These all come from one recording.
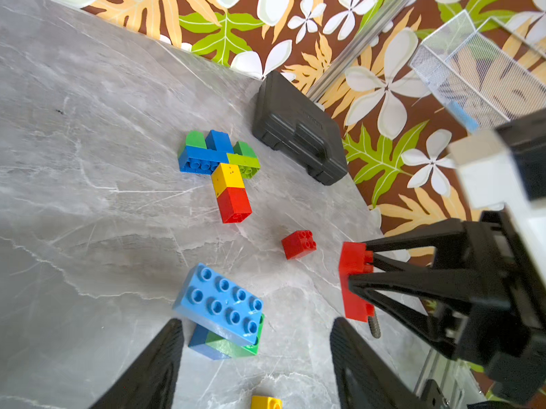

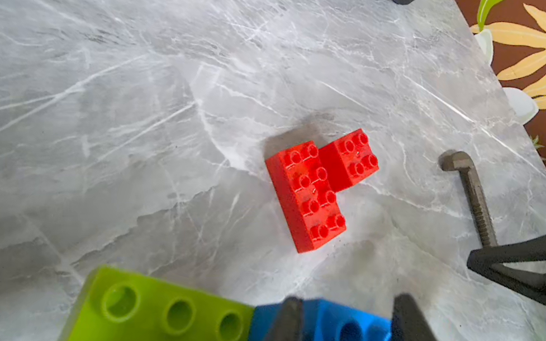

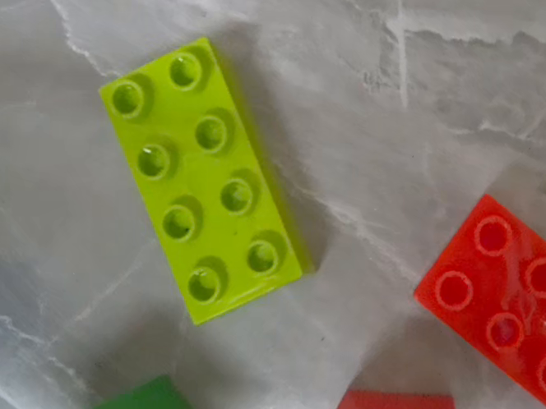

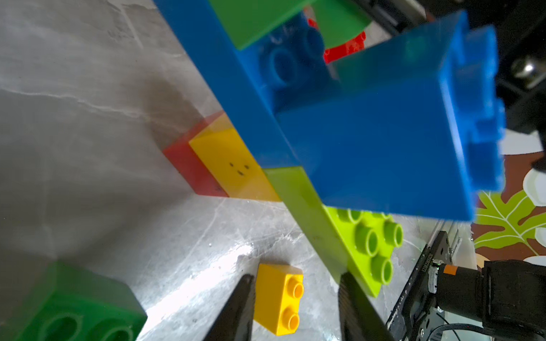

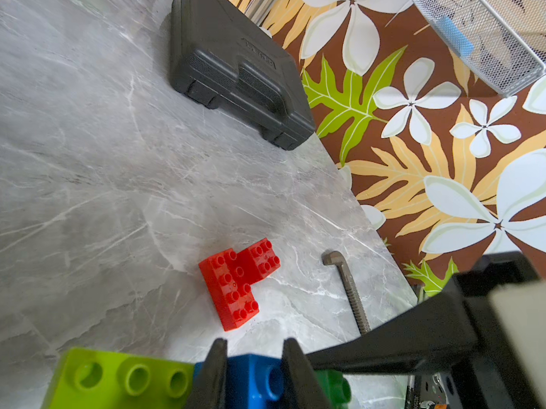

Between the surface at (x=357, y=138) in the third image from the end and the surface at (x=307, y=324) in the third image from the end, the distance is two inches.
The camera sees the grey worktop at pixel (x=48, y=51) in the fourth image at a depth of four inches.
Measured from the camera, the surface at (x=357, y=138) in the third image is six inches away.
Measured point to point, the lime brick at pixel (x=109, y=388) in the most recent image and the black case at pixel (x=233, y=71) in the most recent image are thirteen inches apart.
